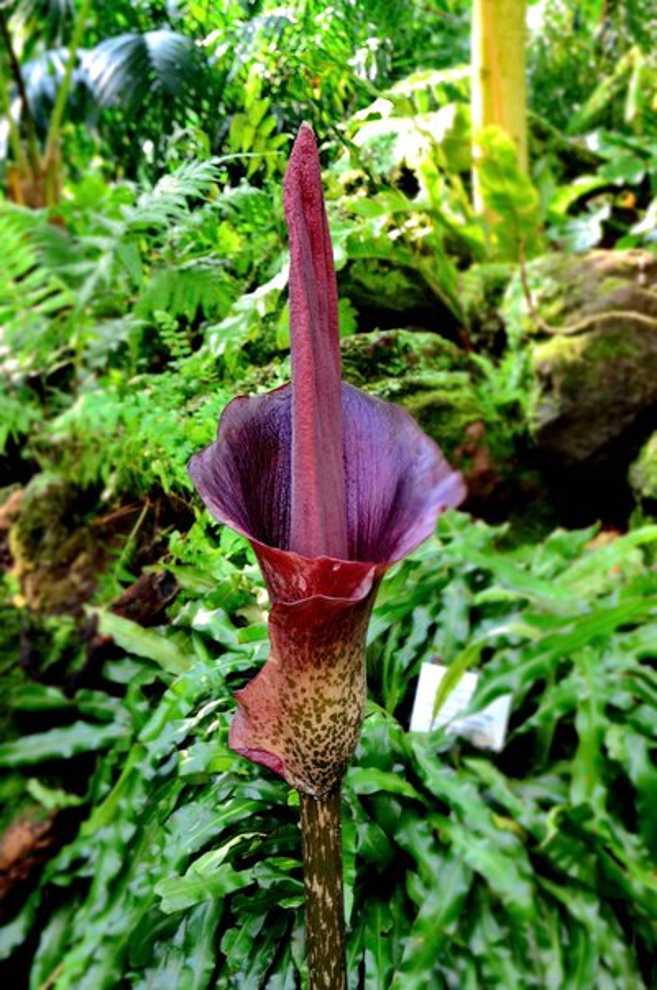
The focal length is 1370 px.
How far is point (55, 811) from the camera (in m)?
2.31
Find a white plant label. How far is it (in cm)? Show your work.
Location: (454, 705)
Opposite edges: (418, 688), (505, 733)
Apparent size = √((505 − 418)² + (733 − 688)²) = 98 px
Actual size ≈ 16.4 cm
Distance from the camera = focal length × actual size / apparent size = 1370 × 16.4 / 98 = 229.3 cm
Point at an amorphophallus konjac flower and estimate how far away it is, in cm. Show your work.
Location: (317, 514)
Opposite edges: (312, 135), (312, 795)
Apparent size = 795 − 135 = 660 px
Actual size ≈ 59.0 cm
Distance from the camera = focal length × actual size / apparent size = 1370 × 59.0 / 660 = 122.5 cm
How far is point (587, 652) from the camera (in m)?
2.39
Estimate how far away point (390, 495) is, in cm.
124.7
